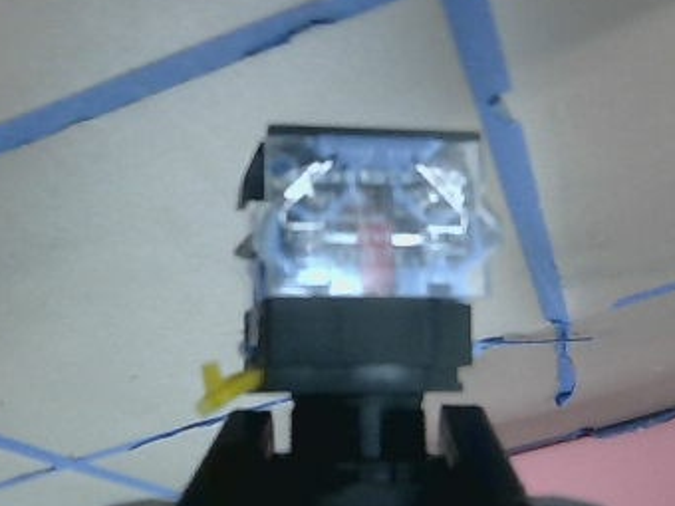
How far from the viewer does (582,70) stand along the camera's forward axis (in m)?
0.236

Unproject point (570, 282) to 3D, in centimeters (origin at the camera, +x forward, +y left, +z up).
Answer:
(36.6, -9.0, -1.1)

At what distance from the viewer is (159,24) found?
18.7cm

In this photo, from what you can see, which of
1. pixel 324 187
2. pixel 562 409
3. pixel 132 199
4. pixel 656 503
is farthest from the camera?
pixel 656 503

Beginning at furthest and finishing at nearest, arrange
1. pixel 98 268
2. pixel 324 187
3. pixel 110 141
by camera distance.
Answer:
pixel 98 268 > pixel 110 141 > pixel 324 187

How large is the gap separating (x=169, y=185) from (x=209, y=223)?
0.082ft

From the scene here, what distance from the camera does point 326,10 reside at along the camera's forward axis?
194 millimetres

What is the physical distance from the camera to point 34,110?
20.2cm

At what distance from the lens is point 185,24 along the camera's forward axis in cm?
18.8

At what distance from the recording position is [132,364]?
0.348 metres

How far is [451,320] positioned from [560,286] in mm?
245

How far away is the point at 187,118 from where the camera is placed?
21.7 cm

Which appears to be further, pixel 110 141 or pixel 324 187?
pixel 110 141

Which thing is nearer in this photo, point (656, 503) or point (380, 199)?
point (380, 199)

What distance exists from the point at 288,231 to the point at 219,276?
6.67 inches

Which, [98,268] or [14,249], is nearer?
[14,249]

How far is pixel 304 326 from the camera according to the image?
0.129 metres

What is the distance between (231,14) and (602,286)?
0.236 metres

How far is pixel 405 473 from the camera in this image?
13.0cm

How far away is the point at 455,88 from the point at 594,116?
0.160ft

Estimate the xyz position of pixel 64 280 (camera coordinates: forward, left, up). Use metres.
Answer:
(0.276, 0.082, -0.008)

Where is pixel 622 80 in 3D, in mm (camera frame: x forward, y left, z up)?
(243, -73, 45)

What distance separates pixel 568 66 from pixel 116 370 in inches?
8.01
